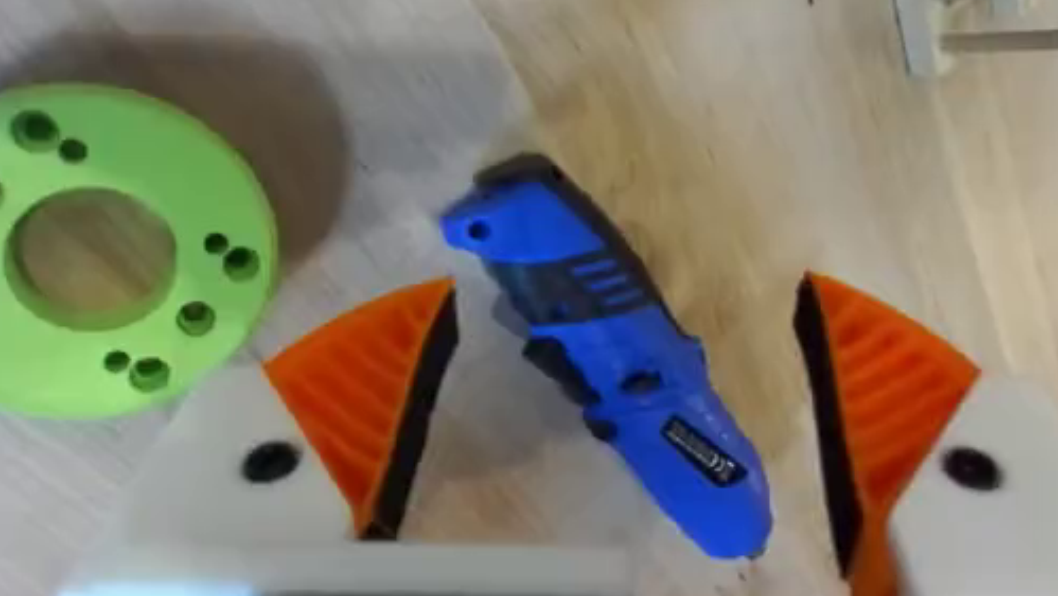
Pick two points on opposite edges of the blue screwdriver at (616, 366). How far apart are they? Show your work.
Real size ≈ 4.4 cm
Opposite edges: (573, 398), (676, 323)
Apparent size = √((676 - 573)² + (398 - 323)²) = 127 px
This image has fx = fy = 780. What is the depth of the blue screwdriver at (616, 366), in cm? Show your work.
Distance = focal length · real size / apparent size = 780 · 4.4 / 127 = 27.0 cm
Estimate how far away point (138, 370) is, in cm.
21.4
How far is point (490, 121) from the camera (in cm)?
26.9
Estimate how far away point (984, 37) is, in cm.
34.3
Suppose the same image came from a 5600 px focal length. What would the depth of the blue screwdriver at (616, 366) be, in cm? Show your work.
Distance = focal length · real size / apparent size = 5600 · 4.4 / 127 = 194.0 cm
